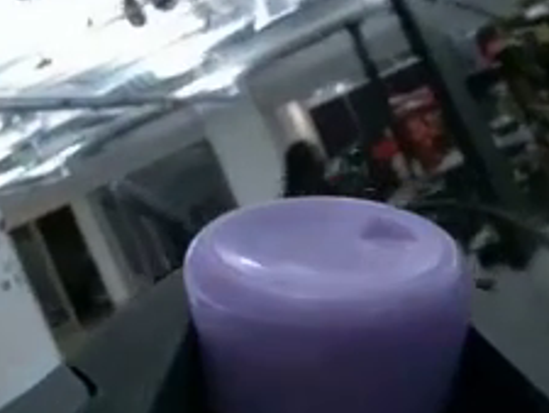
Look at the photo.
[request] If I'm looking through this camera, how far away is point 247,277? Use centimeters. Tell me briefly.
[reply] Measured from the camera, point 247,277 is 8.6 centimeters away.
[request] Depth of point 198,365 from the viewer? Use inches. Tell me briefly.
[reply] Point 198,365 lies at roughly 3.6 inches from the camera.
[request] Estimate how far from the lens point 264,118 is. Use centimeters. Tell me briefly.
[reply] From where the picture was taken, point 264,118 is about 496.9 centimeters away.
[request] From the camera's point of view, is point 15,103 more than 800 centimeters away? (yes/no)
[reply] no
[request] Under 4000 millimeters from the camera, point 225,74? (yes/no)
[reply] no
